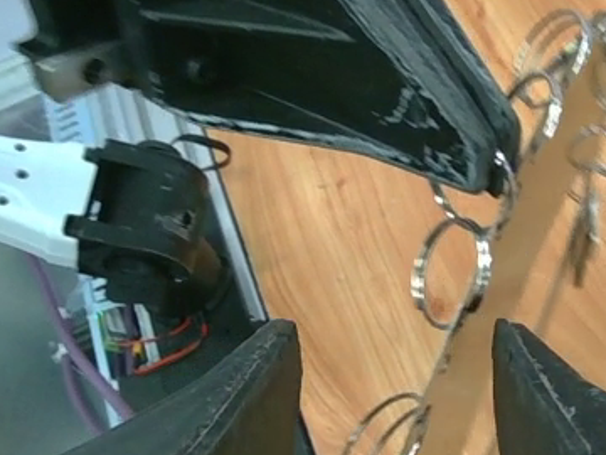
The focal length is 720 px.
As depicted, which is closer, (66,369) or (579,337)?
(579,337)

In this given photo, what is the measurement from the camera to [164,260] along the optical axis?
0.437 meters

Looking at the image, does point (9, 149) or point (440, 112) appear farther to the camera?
point (9, 149)

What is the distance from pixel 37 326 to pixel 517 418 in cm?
53.9

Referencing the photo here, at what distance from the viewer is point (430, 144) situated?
0.135 m

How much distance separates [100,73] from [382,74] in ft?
0.226

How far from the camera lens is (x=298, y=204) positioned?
0.577 meters

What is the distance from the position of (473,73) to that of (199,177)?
34.5 centimetres

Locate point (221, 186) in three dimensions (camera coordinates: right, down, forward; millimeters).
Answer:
(-64, -33, 603)

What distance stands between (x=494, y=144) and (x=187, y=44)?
2.88 inches

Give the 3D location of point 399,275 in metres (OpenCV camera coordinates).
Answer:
(0.072, 0.035, 0.526)

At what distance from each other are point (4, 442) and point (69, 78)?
46.0cm

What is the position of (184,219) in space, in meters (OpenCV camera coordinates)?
(-0.069, -0.004, 0.449)

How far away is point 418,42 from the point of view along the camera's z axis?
0.129 m

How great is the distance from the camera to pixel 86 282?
0.594 meters

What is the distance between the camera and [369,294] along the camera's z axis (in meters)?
0.526

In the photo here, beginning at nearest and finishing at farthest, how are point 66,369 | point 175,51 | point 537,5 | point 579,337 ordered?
1. point 175,51
2. point 579,337
3. point 66,369
4. point 537,5

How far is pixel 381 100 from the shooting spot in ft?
0.454

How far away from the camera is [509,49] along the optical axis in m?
0.589

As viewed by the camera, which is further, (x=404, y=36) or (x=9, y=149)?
(x=9, y=149)

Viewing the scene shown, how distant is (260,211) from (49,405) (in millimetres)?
211

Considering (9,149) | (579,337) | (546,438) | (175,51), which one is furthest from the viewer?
(579,337)

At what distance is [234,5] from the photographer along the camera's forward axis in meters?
0.154
